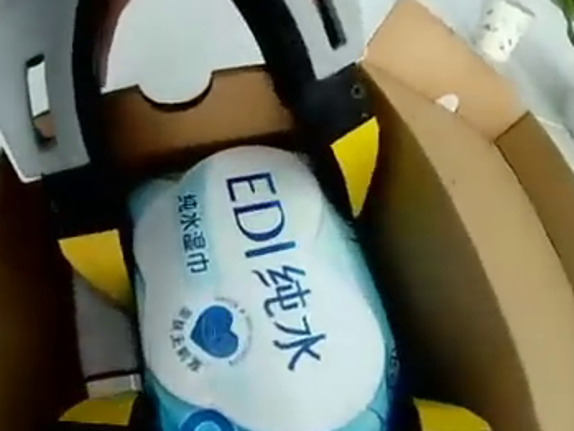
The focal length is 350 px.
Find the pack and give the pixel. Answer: 265,326
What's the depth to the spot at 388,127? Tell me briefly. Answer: Around 0.121m.
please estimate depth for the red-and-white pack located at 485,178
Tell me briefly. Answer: The camera can't see the red-and-white pack from here.
